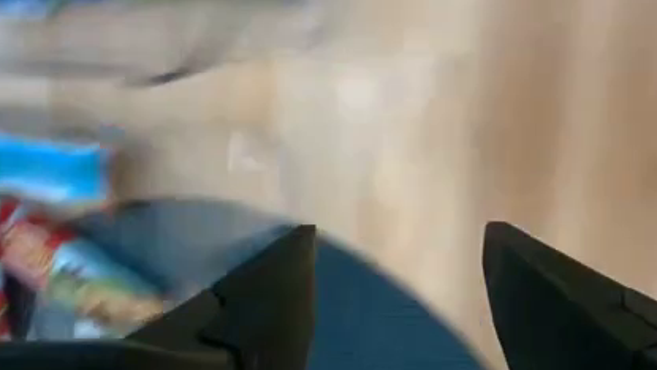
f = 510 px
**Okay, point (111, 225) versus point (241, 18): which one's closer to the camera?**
Point (241, 18).

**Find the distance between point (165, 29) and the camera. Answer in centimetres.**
25.4 centimetres.

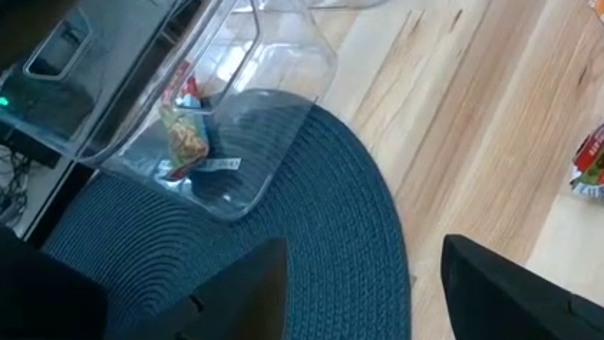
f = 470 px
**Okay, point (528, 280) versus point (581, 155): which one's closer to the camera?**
Point (528, 280).

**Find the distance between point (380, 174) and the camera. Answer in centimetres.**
26.4 centimetres.

